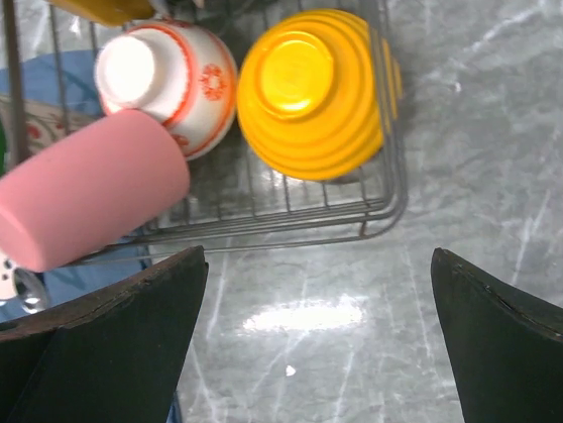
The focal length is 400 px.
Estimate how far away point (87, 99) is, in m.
0.377
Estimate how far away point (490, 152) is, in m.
0.290
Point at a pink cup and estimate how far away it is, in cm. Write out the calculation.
Location: (117, 172)
Opposite edges: (57, 143), (114, 240)
Span in pixels = sqrt((114 - 57)**2 + (240 - 143)**2) = 113 px
Actual span ~ 6.8 cm
Depth = focal length * actual span / span in pixels = 400 * 6.8 / 113 = 24.1 cm
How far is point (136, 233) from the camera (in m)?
0.362
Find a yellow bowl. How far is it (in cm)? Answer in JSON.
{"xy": [308, 111], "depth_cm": 24.9}
